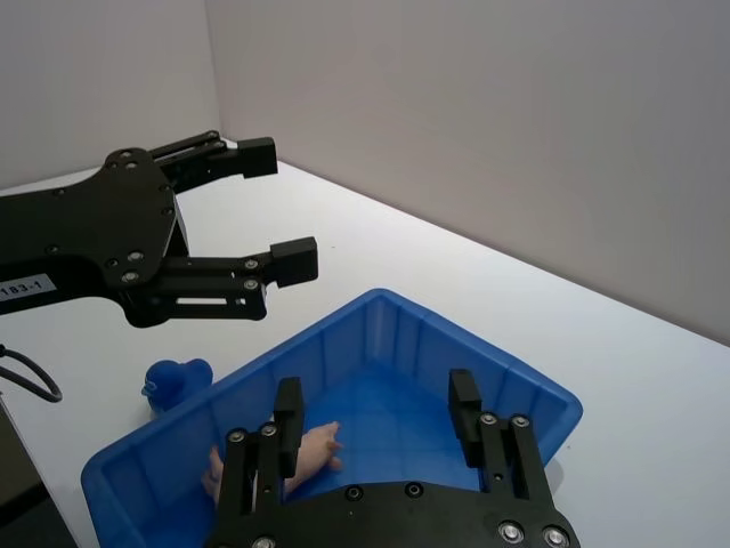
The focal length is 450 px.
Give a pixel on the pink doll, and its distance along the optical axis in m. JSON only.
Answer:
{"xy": [313, 441], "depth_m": 0.300}

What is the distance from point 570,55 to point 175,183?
0.40m

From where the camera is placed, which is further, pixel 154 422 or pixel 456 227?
pixel 456 227

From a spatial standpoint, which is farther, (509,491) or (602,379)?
(602,379)

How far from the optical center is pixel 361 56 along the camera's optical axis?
0.60 meters

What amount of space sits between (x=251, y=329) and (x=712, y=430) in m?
0.40

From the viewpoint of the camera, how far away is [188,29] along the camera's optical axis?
0.77m

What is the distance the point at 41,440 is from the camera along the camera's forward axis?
1.082 ft

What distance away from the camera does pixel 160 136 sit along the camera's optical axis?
0.81 metres

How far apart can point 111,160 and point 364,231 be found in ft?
1.35

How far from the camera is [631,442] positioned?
339 mm

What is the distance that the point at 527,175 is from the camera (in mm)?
509

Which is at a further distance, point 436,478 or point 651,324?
point 651,324

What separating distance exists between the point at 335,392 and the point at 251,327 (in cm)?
12.3

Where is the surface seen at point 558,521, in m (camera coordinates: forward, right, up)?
(0.102, 0.045, -0.056)

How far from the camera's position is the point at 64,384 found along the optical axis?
37.4 cm

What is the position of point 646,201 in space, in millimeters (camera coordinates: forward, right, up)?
(437, 278, 72)

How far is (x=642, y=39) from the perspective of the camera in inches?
15.33
